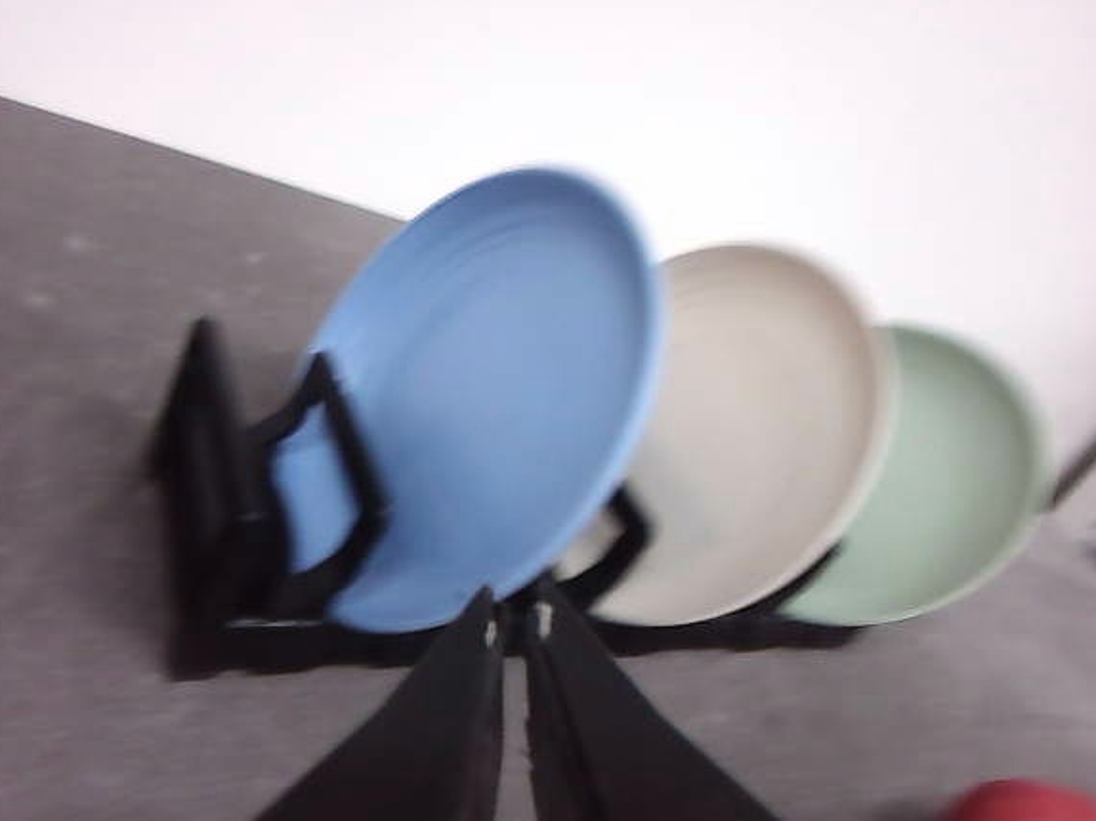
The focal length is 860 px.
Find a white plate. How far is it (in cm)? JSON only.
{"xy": [768, 432], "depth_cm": 42.9}
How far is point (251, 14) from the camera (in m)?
0.646
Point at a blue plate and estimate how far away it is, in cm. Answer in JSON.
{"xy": [493, 346], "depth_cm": 37.9}
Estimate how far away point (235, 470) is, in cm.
29.4
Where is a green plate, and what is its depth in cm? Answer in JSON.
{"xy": [946, 514], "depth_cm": 50.2}
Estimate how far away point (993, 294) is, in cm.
109.3
